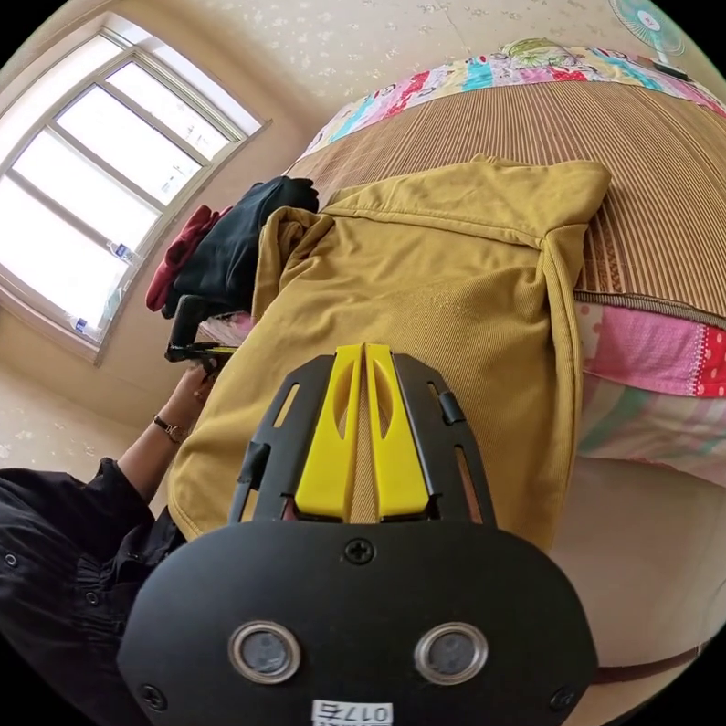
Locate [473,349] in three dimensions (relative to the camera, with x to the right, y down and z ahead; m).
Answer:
(0.065, -0.008, 0.143)

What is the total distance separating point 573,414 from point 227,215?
2.305ft

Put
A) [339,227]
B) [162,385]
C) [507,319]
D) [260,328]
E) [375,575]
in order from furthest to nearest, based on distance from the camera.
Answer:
[162,385] → [339,227] → [260,328] → [507,319] → [375,575]

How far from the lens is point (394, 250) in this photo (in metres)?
0.290

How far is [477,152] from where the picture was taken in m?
0.323

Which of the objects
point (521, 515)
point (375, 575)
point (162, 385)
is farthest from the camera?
point (162, 385)

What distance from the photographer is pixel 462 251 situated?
9.41 inches

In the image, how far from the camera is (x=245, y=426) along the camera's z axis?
204 mm

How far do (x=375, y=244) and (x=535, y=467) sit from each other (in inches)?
11.89

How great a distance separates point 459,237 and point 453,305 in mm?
139

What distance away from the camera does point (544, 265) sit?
0.165 meters

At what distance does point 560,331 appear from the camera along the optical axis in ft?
0.464

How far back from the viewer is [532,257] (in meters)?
0.192

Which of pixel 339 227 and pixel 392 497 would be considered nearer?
pixel 392 497

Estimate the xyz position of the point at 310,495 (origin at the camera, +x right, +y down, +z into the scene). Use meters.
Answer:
(-0.014, 0.035, 0.062)

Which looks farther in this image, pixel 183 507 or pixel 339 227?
pixel 339 227

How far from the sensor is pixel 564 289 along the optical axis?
14.5cm

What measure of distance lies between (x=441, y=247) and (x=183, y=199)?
5.258ft

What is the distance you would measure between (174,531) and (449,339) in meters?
0.351

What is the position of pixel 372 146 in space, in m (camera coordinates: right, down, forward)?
(0.027, -0.600, 0.560)

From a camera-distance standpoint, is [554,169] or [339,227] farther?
[339,227]

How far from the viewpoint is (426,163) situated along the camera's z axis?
38.1cm

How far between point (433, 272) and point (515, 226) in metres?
0.099
